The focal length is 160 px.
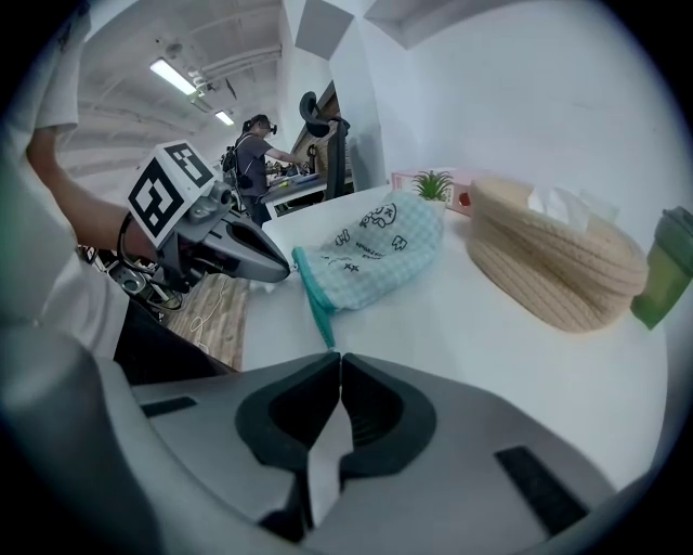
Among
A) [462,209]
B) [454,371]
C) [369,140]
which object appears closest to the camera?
[454,371]

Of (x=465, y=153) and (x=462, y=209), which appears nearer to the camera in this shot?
(x=462, y=209)

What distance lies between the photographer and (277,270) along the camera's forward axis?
185mm

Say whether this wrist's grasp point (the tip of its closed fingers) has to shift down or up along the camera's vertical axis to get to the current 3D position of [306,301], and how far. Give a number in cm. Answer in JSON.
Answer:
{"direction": "up", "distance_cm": 2.1}

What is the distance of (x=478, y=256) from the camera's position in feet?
0.532

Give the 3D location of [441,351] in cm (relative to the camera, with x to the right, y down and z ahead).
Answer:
(7.4, 6.1, 11.0)

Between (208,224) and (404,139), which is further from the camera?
(404,139)

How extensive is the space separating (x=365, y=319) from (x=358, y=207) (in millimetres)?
328

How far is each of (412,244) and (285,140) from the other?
4917 mm

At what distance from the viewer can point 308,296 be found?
0.553ft

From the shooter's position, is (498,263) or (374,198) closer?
(498,263)

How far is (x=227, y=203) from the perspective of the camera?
16.4 centimetres

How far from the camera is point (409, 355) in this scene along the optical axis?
11.4 cm

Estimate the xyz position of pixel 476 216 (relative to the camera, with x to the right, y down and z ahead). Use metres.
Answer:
(0.150, -0.066, 0.153)

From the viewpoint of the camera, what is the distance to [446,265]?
0.180 m

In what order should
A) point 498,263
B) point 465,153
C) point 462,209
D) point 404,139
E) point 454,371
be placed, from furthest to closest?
point 404,139, point 465,153, point 462,209, point 498,263, point 454,371

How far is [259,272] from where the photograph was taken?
0.575ft

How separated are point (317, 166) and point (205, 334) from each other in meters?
2.566

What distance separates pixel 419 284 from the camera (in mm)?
167

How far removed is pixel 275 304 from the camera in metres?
0.185

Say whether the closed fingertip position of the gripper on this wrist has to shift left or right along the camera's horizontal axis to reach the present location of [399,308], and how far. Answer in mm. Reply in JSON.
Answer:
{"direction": "right", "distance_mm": 58}

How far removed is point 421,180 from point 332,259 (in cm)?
20.5

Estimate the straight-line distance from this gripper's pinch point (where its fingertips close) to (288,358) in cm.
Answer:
5.4

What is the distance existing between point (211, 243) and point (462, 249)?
0.298 m

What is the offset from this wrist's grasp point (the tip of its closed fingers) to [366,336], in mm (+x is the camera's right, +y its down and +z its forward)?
(24, 1, 28)

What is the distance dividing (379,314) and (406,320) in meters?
0.025

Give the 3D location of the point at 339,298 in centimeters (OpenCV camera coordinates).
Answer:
(-0.7, 2.4, 15.8)
